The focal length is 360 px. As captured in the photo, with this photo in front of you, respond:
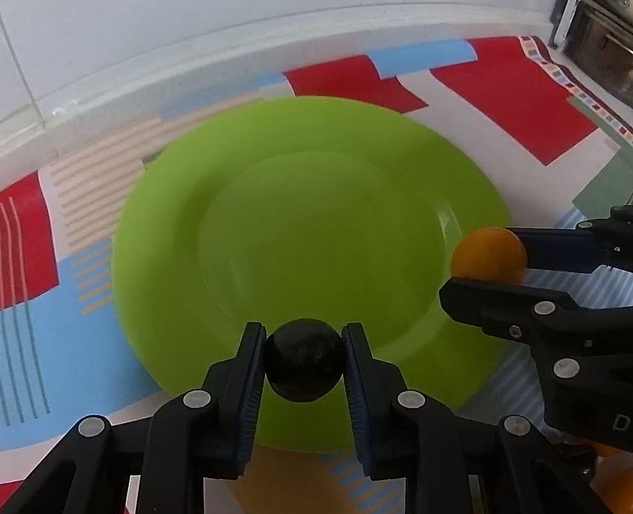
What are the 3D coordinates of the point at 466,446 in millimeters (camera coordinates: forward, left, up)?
(66, -34, -42)

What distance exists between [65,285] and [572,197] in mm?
364

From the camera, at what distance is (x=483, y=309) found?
0.375 ft

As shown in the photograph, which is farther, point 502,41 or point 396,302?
point 502,41

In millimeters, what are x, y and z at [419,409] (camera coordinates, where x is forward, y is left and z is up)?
(76, -24, -36)

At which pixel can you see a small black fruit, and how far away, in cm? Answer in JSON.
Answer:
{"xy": [305, 360], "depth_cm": 10.2}

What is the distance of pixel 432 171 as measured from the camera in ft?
0.689

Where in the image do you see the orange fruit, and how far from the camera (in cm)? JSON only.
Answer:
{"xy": [488, 251], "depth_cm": 12.9}

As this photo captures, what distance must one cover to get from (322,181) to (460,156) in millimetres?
92

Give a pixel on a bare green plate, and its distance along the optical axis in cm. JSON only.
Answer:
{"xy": [308, 221], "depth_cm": 19.4}

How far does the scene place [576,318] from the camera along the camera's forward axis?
0.254 ft

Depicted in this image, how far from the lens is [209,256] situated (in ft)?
0.581

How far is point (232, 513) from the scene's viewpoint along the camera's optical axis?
11.8 centimetres

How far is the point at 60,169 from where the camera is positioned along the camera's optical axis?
195mm

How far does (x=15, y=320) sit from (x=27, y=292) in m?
0.019

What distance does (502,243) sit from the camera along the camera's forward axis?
129 millimetres

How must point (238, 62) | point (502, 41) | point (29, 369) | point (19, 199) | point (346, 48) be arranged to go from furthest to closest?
point (502, 41) > point (346, 48) > point (238, 62) > point (19, 199) > point (29, 369)

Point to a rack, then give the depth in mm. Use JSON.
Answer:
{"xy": [565, 12], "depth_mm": 368}

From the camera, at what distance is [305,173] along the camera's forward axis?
0.212 m

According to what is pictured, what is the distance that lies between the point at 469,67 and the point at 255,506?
41.4 cm

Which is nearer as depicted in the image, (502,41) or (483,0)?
(483,0)
